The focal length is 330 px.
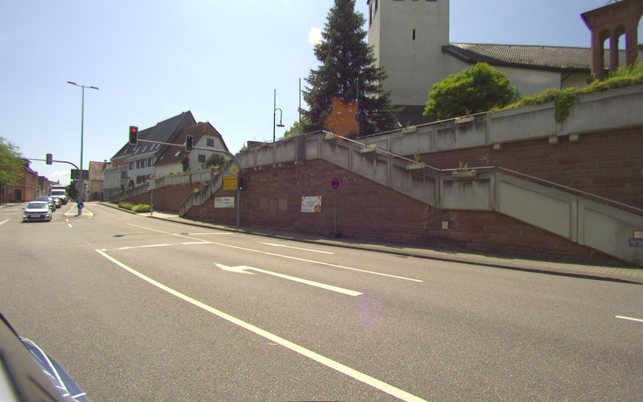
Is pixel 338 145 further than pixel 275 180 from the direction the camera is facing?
No

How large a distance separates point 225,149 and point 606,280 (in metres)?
53.7

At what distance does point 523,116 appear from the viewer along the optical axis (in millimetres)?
12632

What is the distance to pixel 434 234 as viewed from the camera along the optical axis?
12765 mm

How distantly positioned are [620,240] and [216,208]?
80.0 feet

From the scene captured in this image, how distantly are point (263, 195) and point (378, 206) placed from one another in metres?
9.49

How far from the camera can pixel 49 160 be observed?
32.7 m

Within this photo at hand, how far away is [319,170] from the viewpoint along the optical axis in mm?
17872

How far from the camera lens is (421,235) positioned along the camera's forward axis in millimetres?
13201

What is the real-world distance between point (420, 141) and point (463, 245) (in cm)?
602

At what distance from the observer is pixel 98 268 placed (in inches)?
326

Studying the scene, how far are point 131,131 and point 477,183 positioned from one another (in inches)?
705

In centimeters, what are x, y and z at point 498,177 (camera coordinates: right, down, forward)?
(598, -72, 1100)

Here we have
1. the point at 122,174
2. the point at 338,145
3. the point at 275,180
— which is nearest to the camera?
the point at 338,145

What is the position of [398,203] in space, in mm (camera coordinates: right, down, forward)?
(3461, 149, 14063)

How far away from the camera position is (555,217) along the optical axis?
9.78 m

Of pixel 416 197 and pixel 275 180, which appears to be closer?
pixel 416 197

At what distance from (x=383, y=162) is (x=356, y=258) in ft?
17.0

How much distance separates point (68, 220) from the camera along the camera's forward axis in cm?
2833

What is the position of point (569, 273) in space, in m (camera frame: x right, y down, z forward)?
(6.17, 1.73, 8.15)

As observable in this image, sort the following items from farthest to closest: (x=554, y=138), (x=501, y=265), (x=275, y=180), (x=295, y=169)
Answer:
(x=275, y=180) → (x=295, y=169) → (x=554, y=138) → (x=501, y=265)

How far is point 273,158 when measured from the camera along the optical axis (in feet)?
65.7

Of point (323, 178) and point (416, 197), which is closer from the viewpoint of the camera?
point (416, 197)
